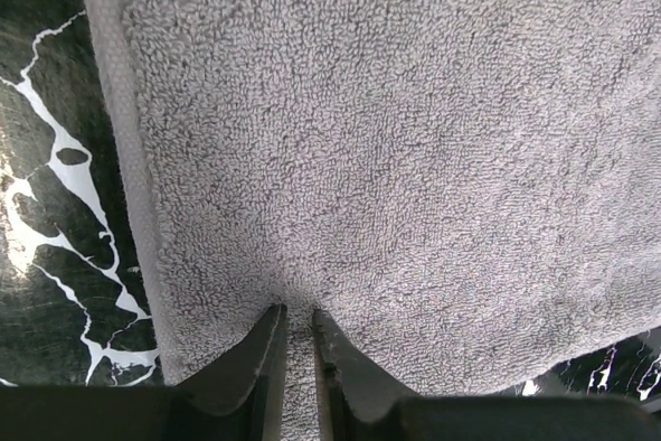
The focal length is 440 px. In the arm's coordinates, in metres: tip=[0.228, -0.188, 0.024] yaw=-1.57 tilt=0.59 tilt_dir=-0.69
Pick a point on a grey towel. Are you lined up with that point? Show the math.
Grey towel: at (428, 165)
Going straight down, the gripper lands at: (296, 317)
Error right in the image ≈ 0.047 m
Error up in the image ≈ 0.050 m
Image right, in the arm's axes = (cos(yaw), sin(yaw)) = (cos(-1.57), sin(-1.57)) = (0.001, -1.000)
Image up, in the arm's axes = (-sin(yaw), cos(yaw)) = (1.000, 0.001)
Move = error right · image right + error up · image up = 0.047 · (0.001, -1.000) + 0.050 · (1.000, 0.001) = (0.050, -0.047) m
New position = tip + move = (0.228, -0.188) + (0.050, -0.047) = (0.278, -0.235) m
Distance to move = √(0.050² + (-0.047)²) = 0.069 m
Lined up (within 0.02 m)? 0.069 ≥ 0.02, so no
